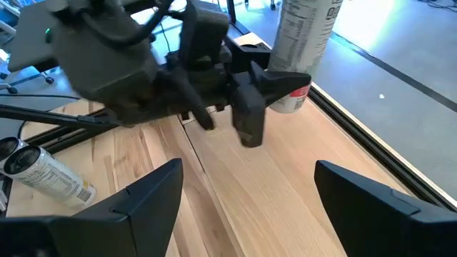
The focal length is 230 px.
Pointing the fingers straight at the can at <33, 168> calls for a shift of 325 millimetres left and 130 millimetres down.
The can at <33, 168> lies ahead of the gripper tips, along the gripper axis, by 220 millimetres.
